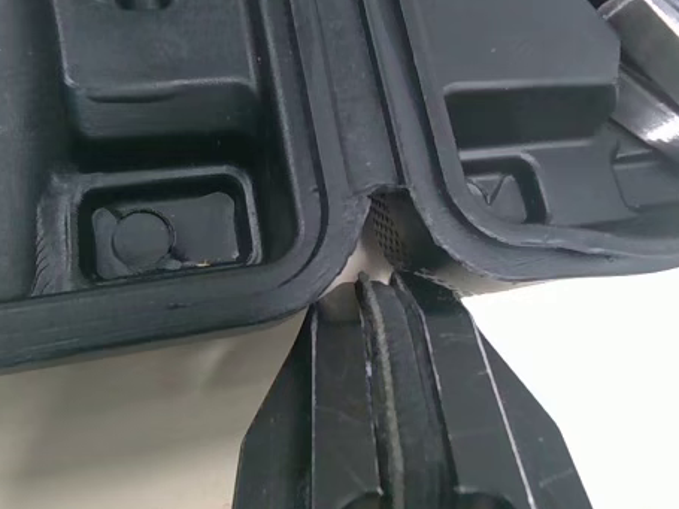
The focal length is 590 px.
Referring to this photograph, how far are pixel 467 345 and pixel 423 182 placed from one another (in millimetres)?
25

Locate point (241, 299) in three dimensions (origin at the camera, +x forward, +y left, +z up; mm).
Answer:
(76, 13, -6)

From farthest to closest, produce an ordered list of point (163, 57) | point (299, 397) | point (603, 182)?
1. point (603, 182)
2. point (163, 57)
3. point (299, 397)

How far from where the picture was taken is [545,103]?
0.106 metres

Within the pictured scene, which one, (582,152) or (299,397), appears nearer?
(299,397)

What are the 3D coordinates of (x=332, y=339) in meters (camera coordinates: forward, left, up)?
(0.078, 0.001, -0.011)

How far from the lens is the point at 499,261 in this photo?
0.085 meters

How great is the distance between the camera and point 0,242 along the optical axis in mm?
89

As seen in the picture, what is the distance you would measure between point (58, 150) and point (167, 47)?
0.024 m

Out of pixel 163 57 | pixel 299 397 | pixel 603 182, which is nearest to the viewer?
pixel 299 397

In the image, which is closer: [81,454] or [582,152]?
[81,454]

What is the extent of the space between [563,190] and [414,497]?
0.072 metres

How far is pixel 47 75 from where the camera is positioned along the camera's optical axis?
9.3 cm

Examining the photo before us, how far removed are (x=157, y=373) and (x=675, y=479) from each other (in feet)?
0.325

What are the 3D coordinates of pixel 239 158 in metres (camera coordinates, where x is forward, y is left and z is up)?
(0.100, 0.017, 0.016)

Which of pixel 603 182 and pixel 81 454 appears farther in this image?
pixel 603 182

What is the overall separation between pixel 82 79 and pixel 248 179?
3.0 centimetres

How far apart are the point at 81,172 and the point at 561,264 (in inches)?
3.02

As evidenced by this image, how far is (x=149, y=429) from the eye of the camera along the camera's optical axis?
3.81 inches

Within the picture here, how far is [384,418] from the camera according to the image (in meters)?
0.065

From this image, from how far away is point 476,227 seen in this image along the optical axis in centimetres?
8.4

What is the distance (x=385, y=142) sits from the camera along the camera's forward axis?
3.51 inches

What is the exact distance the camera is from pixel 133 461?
0.095 metres
